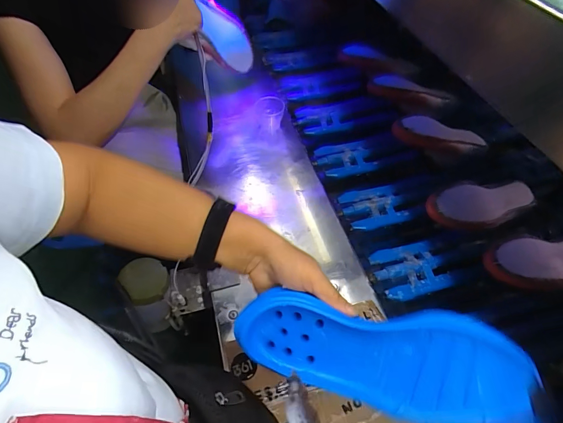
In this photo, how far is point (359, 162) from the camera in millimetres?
749

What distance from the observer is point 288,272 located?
329 millimetres

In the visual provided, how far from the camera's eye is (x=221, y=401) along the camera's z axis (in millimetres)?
309

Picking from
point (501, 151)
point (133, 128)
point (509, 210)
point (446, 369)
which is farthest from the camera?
point (133, 128)

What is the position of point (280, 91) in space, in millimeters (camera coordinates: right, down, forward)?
(-4, -314, 899)

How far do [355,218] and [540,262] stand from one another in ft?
0.946

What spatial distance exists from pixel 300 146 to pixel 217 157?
0.175 meters

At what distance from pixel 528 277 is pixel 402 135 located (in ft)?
0.993

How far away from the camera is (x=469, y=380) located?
29.5 cm

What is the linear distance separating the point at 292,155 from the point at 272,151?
0.159 ft

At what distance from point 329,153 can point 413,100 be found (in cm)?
22.0

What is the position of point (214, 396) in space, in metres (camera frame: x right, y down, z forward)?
(-0.061, 0.166, 0.310)

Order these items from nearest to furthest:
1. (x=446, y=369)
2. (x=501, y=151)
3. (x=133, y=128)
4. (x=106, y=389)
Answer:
(x=106, y=389) → (x=446, y=369) → (x=501, y=151) → (x=133, y=128)

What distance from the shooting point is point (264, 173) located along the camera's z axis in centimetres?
67.8

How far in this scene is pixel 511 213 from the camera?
58.9 cm

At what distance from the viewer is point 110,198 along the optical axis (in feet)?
1.053

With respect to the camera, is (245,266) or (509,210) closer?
(245,266)

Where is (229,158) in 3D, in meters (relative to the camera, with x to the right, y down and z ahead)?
(-0.109, -0.111, 0.716)

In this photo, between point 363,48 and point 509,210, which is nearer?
point 509,210

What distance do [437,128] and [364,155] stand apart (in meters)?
0.156

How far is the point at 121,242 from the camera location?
0.344 m

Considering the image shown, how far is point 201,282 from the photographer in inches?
22.98

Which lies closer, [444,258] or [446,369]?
[446,369]
